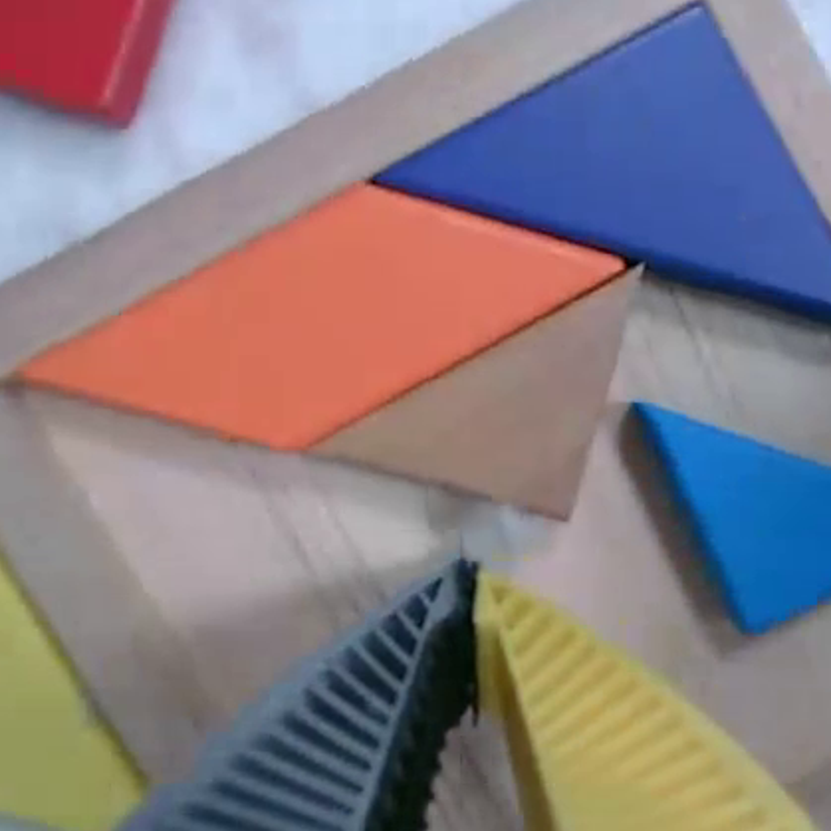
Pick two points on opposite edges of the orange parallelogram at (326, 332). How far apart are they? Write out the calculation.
Physical size ~ 2.6 cm
Opposite edges: (273, 232), (370, 412)
Size in pixels = sqrt((370 - 273)**2 + (412 - 232)**2) = 204 px
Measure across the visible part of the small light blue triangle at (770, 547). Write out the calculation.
Physical size ~ 2.4 cm
Opposite edges: (742, 629), (802, 457)
Size in pixels = sqrt((802 - 742)**2 + (629 - 457)**2) = 182 px
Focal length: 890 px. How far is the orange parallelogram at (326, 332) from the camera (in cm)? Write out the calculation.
Distance from the camera = focal length * physical size / size in pixels = 890 * 2.6 / 204 = 11.3 cm
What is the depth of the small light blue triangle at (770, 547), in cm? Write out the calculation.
Distance from the camera = focal length * physical size / size in pixels = 890 * 2.4 / 182 = 11.7 cm
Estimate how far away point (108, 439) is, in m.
0.12
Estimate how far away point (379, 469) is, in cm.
11.7
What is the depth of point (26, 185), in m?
0.12
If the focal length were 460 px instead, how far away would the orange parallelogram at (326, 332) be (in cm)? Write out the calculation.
Distance from the camera = focal length * physical size / size in pixels = 460 * 2.6 / 204 = 5.9 cm
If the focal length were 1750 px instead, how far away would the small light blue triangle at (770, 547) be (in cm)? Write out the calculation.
Distance from the camera = focal length * physical size / size in pixels = 1750 * 2.4 / 182 = 23.1 cm
